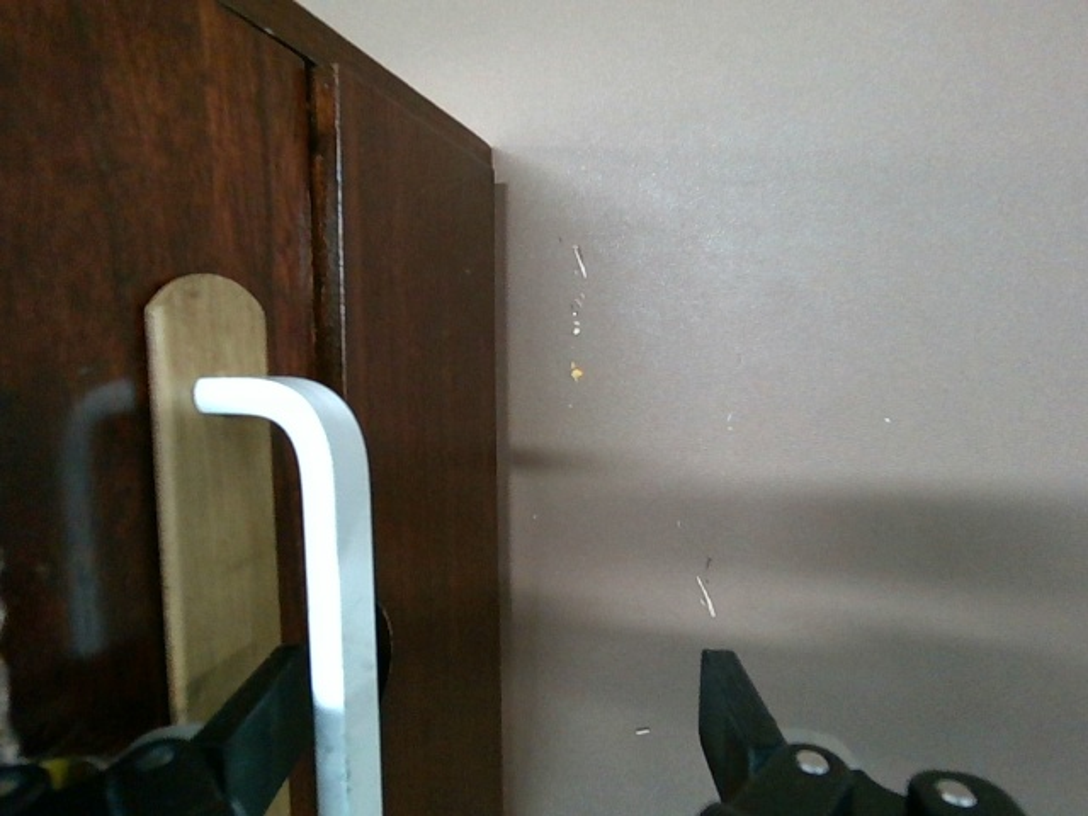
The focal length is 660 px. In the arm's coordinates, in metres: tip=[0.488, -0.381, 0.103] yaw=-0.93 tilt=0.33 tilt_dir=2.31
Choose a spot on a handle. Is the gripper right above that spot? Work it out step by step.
Handle: pixel (323, 432)
Where the gripper would land: (613, 534)
Error right in the picture ≈ -0.019 m
Error up in the picture ≈ 0.064 m
Picture right, in the arm's axes = (cos(yaw), sin(yaw)) = (cos(-0.93), sin(-0.93)) = (0.598, -0.802)
Picture up, in the arm's axes = (-sin(yaw), cos(yaw)) = (0.802, 0.598)
Move = error right · picture right + error up · picture up = -0.019 · (0.598, -0.802) + 0.064 · (0.802, 0.598) = (0.040, 0.054) m
Goal = tip + move = (0.488, -0.381) + (0.040, 0.054) = (0.528, -0.327) m
Length of the move = √(0.040² + 0.054²) = 0.067 m
Lined up (within 0.02 m)? 0.067 ≥ 0.02, so no
